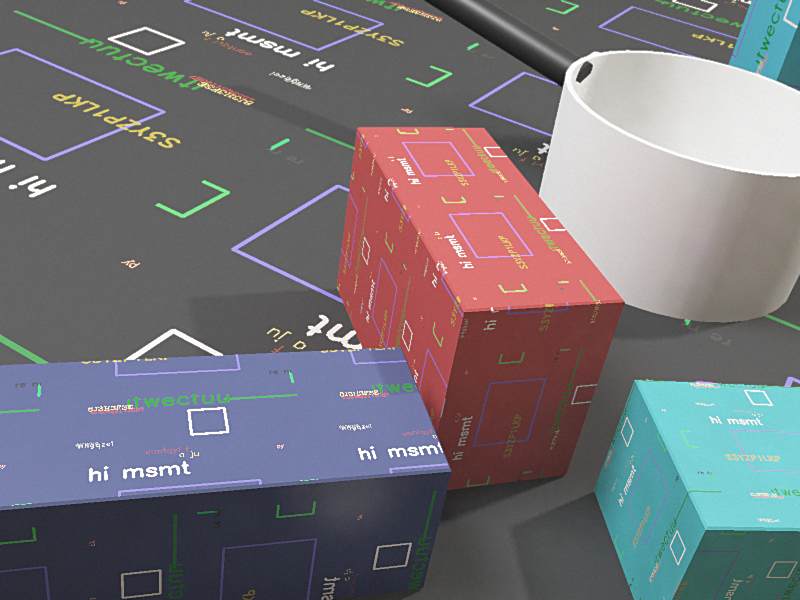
> how far away is the spot at pixel (333, 477) from the box seen at (475, 298)
A rough figure will do.
Around 9cm, point to point.
> Is the pot seen at (660, 197) nearer than 100cm to the camera or not? (Y/N)
Y.
> What depth does the camera see the box seen at (475, 298) at? A rough figure will do.
Looks like 35cm.
> Can you tell me which is farther away, the spot at pixel (23, 414) or the spot at pixel (183, 28)?
The spot at pixel (183, 28).
> Distance of the spot at pixel (648, 426) from the lens? A rough figure will do.
36cm, roughly.
